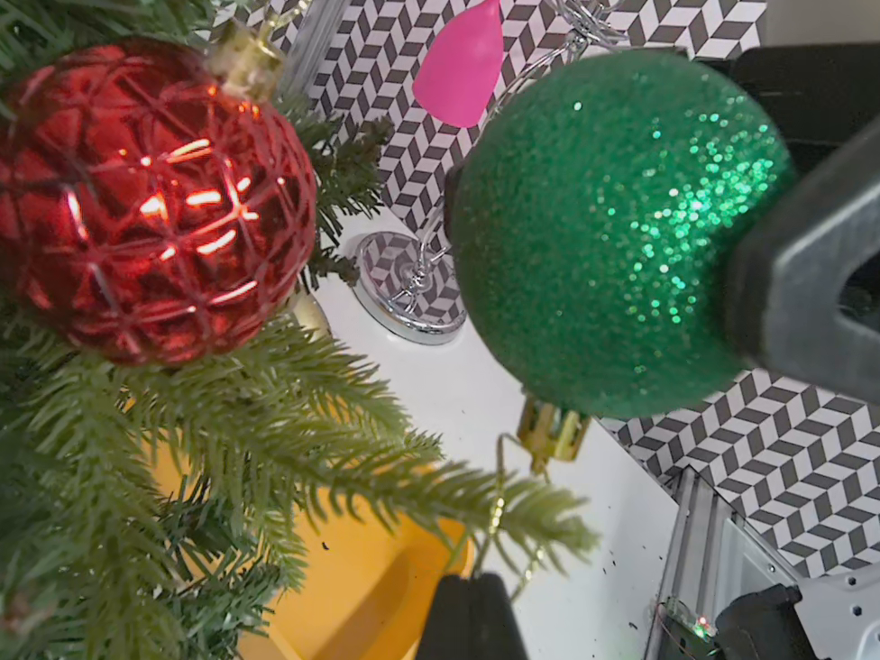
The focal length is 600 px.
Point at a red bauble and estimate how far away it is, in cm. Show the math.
Location: (144, 184)
Opposite edges: (55, 327), (226, 90)
Size in the image = √((226 - 55)² + (327 - 90)²) = 292 px
Real size ≈ 4.4 cm
Distance = focal length · real size / size in the image = 600 · 4.4 / 292 = 9.0 cm
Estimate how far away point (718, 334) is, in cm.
8.5
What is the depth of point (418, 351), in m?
0.63
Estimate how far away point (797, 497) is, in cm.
70.3
